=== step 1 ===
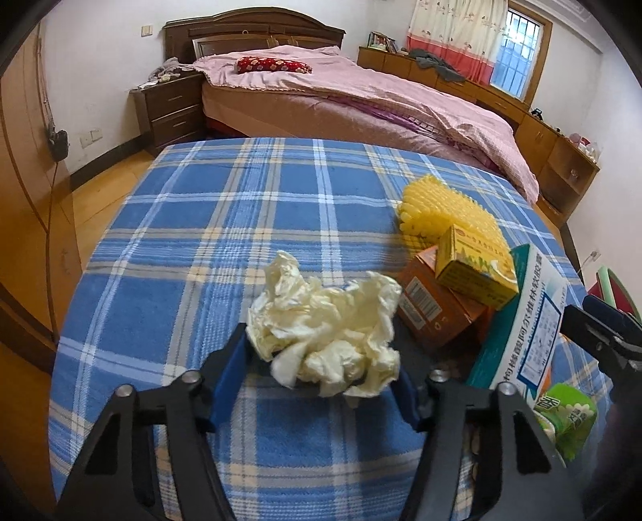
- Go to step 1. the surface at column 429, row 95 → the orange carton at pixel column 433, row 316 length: 1.718 meters
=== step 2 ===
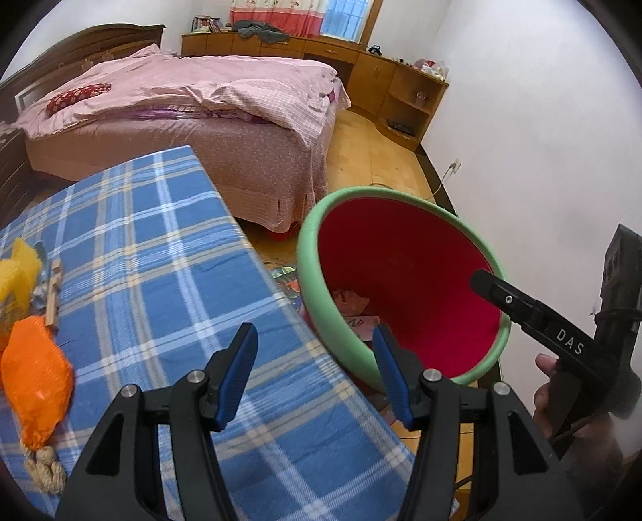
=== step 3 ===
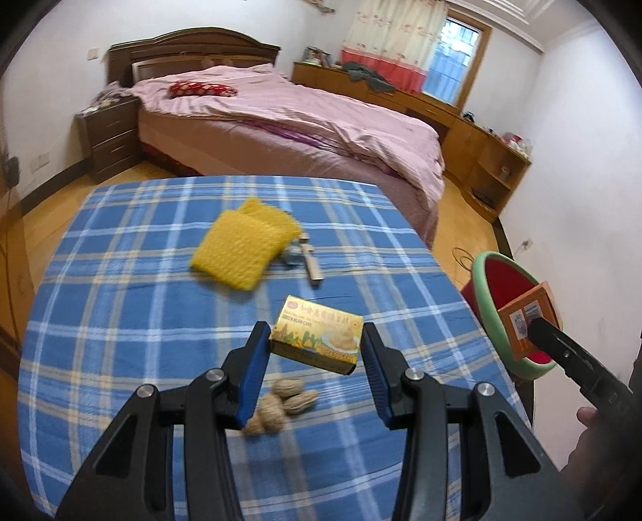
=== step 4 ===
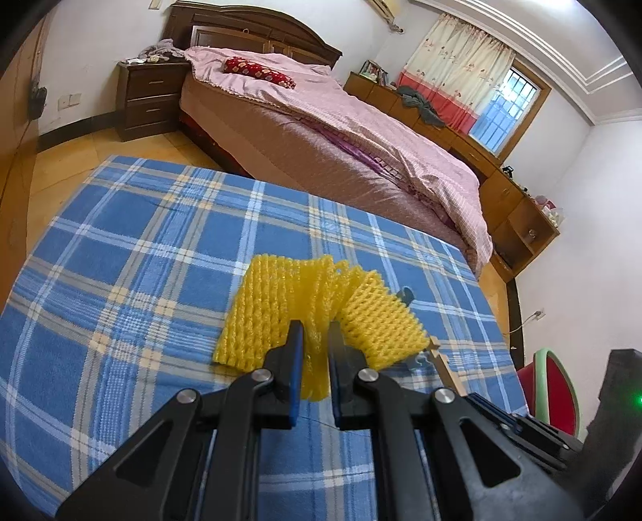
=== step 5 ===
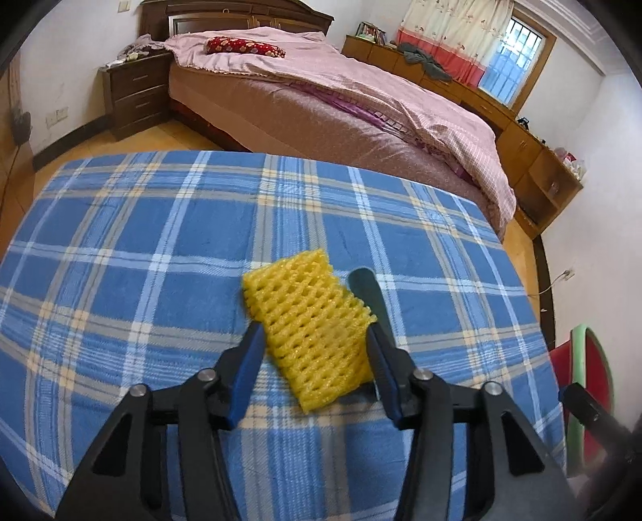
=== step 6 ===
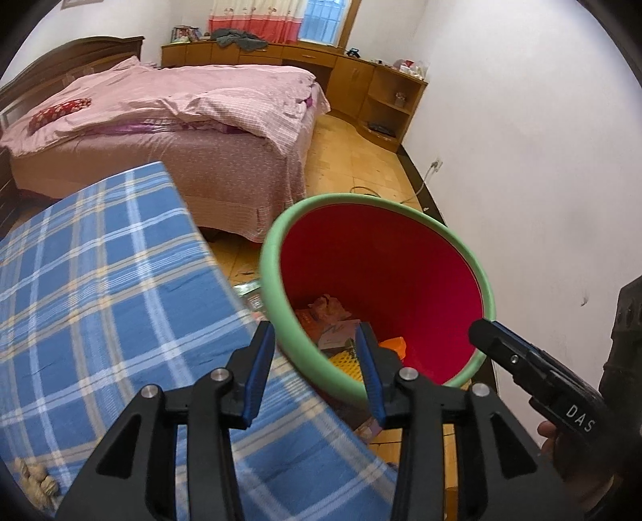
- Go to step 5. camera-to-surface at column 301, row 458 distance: 0.092 meters
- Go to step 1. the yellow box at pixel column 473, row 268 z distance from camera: 0.088 meters
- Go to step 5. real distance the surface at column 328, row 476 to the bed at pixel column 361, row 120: 0.822 meters
